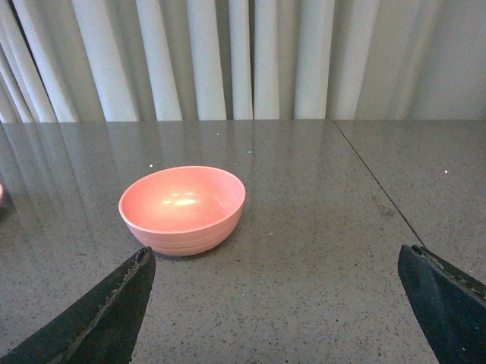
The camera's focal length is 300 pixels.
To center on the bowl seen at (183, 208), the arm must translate left.
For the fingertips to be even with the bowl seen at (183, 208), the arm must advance 25.1 cm.
